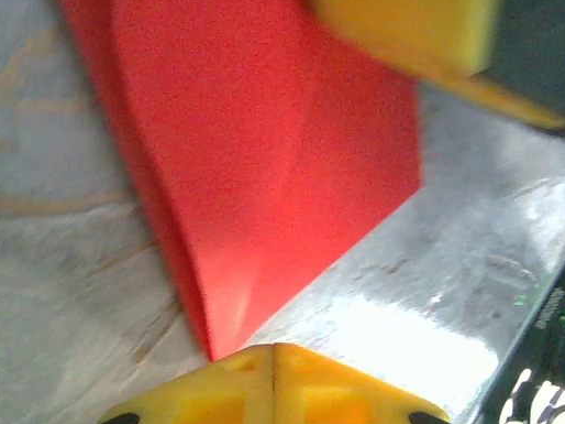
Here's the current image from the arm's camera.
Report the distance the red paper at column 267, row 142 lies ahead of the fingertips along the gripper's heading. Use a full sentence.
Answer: In the gripper's forward direction, the gap from the tips to the red paper at column 267, row 142 measures 1.1 in.
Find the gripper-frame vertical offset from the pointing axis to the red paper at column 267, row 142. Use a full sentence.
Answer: The TCP, moving up or down in the gripper's frame to center on the red paper at column 267, row 142, needs to go 1.7 in up.
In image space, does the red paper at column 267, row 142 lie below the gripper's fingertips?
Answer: No.
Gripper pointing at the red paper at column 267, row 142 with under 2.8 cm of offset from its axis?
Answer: No.
